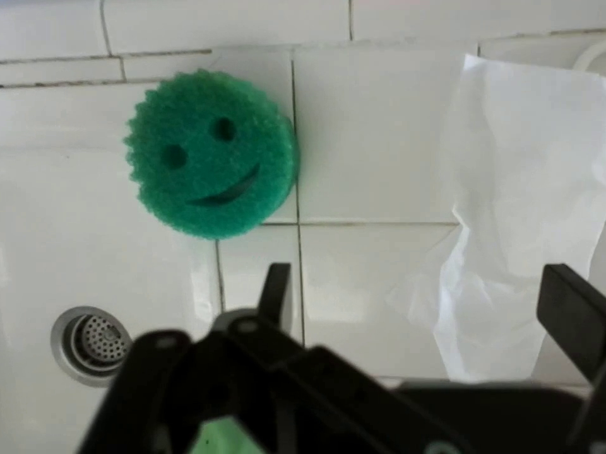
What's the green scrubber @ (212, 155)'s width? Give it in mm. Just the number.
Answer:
97
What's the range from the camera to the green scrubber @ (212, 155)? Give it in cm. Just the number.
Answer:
26.2
